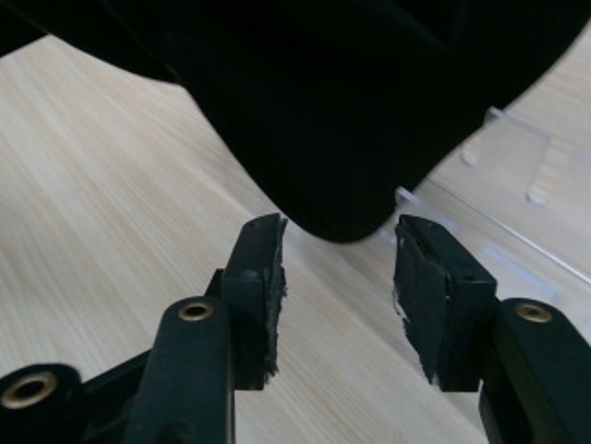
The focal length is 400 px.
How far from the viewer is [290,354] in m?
0.198

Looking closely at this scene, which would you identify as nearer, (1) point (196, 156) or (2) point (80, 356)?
(2) point (80, 356)

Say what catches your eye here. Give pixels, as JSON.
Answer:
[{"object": "bag", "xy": [329, 111]}, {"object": "clear plastic plate", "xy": [560, 232]}]

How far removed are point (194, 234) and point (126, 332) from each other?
0.216 feet

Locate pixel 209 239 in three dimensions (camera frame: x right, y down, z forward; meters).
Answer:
(-0.051, 0.010, 0.240)

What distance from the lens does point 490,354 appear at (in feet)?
0.231

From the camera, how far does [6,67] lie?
37.3 centimetres

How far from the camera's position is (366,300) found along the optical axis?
20.9 cm

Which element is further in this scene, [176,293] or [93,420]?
[176,293]

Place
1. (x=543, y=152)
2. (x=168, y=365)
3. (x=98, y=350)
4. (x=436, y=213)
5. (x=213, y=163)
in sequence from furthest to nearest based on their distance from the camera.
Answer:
(x=213, y=163) → (x=436, y=213) → (x=98, y=350) → (x=543, y=152) → (x=168, y=365)

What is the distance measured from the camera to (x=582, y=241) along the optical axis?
211mm

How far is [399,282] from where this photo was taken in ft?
0.328

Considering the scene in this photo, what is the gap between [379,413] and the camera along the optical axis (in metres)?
0.179

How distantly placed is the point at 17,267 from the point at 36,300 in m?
0.030

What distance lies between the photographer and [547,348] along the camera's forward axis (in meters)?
0.060

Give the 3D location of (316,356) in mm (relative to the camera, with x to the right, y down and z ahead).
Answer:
(10, 65, 196)

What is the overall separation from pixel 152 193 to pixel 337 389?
16.9cm

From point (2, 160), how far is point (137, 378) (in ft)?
1.022
